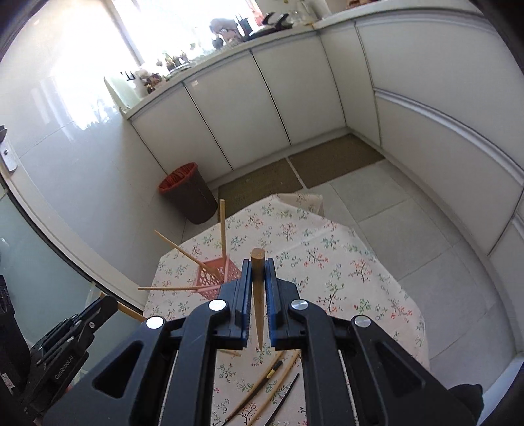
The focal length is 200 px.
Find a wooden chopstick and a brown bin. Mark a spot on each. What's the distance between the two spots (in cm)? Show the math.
Wooden chopstick: at (212, 269), depth ≈ 41.5 cm
Brown bin: at (184, 187), depth ≈ 98.3 cm
Difference across the image ≈ 38.6 cm
Depth difference = 98.3 − 41.5 = 56.8 cm
Straight-line distance = √(difference across the image² + depth difference²) = √(38.6² + 56.8²) = 68.7 cm
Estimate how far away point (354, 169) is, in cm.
95.4
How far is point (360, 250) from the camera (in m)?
0.403
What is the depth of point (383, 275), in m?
0.353
